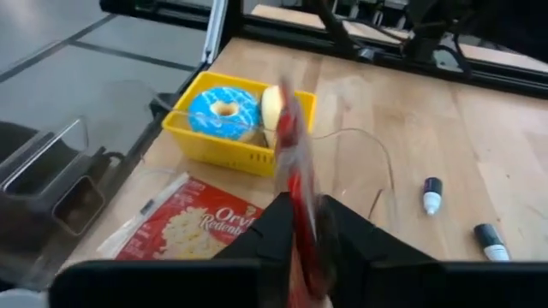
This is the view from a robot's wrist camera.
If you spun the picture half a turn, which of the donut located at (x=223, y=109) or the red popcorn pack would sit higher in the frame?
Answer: the red popcorn pack
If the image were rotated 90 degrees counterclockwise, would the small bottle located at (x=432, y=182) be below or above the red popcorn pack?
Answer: above
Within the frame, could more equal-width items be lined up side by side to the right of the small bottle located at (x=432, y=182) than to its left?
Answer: no
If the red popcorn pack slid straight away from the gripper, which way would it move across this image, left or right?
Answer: left
